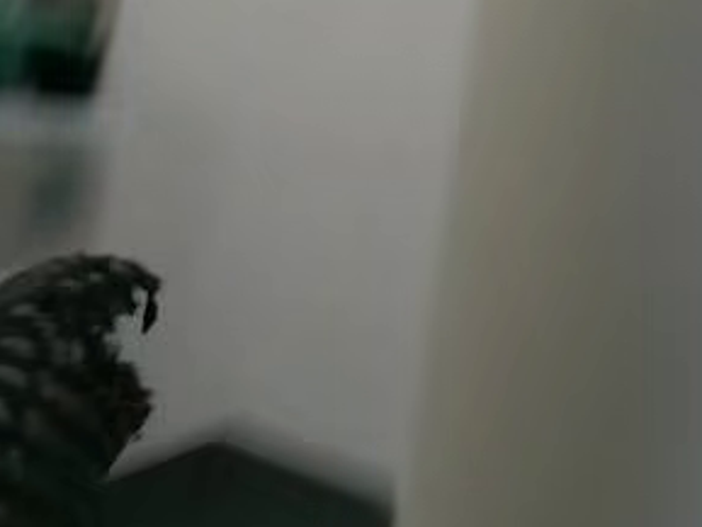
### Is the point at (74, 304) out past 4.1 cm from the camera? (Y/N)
Y

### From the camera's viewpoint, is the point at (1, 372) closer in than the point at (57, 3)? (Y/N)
Y

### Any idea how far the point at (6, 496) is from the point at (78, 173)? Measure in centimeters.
About 74.6 cm, straight-line.

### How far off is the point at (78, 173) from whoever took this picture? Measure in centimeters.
It's roughly 78.3 cm from the lens.

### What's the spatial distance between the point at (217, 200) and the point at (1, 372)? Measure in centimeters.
Estimated: 74.9 cm.

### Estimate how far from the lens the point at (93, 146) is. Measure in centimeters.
79.7 cm, roughly.

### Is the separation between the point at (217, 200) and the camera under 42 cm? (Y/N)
N

